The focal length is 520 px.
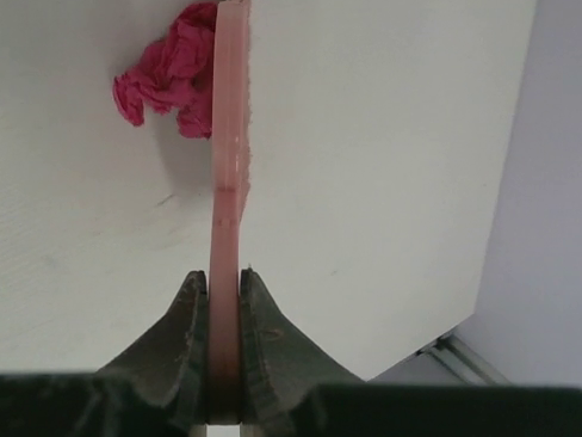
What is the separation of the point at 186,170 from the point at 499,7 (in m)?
0.233

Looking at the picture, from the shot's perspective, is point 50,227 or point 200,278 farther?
point 50,227

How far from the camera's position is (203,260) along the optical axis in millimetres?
309

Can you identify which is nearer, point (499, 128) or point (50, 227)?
point (50, 227)

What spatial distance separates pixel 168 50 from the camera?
217 millimetres

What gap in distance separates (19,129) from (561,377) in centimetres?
52.9

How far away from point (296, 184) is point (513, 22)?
189 millimetres

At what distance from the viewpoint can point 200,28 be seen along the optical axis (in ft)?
0.717

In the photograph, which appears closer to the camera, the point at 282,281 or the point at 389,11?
the point at 389,11

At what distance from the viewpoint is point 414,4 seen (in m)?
0.305

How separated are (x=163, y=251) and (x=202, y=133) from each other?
7.6 centimetres

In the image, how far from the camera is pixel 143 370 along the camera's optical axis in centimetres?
7.7

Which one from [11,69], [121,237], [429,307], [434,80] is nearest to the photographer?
[11,69]

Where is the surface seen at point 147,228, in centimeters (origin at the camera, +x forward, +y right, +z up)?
(27.3, -8.0, -0.5)

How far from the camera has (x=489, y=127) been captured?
0.414 metres

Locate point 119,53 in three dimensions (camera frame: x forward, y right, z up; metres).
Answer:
(0.218, -0.076, 0.073)

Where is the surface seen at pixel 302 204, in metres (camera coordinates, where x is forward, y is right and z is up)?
(0.336, 0.005, 0.009)

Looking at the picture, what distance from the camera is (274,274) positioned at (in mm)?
353

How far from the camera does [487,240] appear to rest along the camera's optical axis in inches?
20.18

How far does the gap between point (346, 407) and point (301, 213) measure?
1.001 feet

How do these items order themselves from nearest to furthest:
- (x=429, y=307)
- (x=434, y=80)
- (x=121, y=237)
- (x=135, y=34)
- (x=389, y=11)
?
1. (x=135, y=34)
2. (x=121, y=237)
3. (x=389, y=11)
4. (x=434, y=80)
5. (x=429, y=307)

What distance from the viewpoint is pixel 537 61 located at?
15.72 inches

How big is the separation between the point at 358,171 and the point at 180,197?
130 mm
